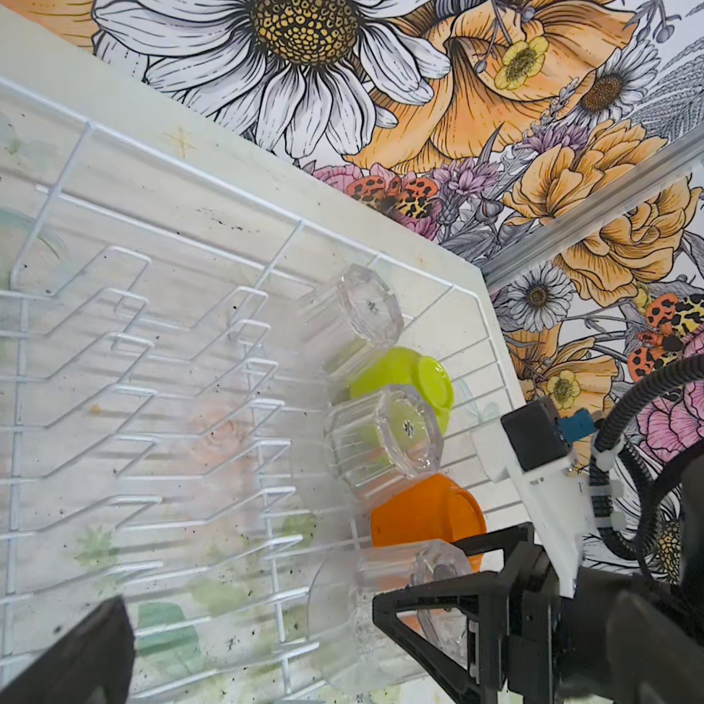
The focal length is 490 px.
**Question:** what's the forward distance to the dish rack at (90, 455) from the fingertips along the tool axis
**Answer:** 17.7 cm or so.

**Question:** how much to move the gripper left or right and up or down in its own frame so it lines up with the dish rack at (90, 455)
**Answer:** It's 16.8 cm to the left and 9.7 cm down.

